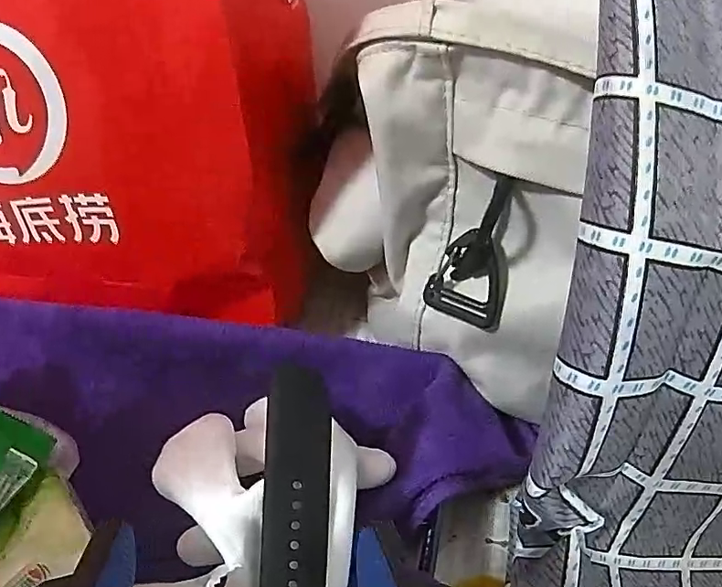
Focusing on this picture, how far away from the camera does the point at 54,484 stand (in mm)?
193

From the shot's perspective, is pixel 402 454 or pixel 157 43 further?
pixel 402 454

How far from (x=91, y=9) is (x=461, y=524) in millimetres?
251

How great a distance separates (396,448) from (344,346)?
0.181 ft

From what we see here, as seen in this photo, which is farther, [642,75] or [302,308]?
[302,308]

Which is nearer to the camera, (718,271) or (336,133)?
(718,271)

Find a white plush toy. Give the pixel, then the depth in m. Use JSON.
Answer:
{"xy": [208, 490], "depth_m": 0.156}

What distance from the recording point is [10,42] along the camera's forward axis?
17.7 cm

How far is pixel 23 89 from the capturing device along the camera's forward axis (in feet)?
0.63

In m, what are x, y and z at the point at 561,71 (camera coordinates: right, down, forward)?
(0.072, -0.078, 0.178)

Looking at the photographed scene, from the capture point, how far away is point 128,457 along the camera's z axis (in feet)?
0.78

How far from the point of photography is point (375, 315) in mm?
283

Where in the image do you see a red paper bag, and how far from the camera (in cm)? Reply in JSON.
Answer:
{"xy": [90, 88], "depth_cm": 19.1}

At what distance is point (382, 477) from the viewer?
0.21 meters

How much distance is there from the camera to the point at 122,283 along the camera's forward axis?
0.26m

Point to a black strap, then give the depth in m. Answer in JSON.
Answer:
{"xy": [295, 554], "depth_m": 0.152}

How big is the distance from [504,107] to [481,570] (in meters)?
0.18

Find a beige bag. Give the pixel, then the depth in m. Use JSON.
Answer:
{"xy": [473, 179], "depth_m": 0.215}

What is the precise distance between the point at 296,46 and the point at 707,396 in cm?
22.4

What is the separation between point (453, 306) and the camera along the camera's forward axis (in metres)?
0.23

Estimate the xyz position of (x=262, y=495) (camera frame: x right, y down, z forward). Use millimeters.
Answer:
(-28, 59, 157)
